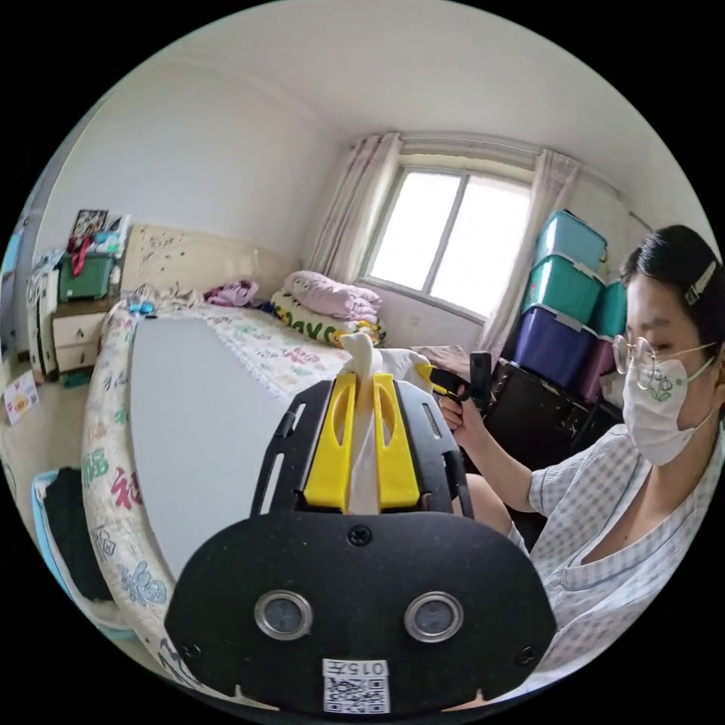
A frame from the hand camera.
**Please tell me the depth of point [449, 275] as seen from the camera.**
2.42 m

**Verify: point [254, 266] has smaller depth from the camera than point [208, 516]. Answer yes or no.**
no

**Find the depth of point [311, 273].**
2.36 m

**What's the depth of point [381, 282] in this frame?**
2.85 m

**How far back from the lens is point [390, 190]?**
2.58 m

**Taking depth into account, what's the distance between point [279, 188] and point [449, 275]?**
2.81 m

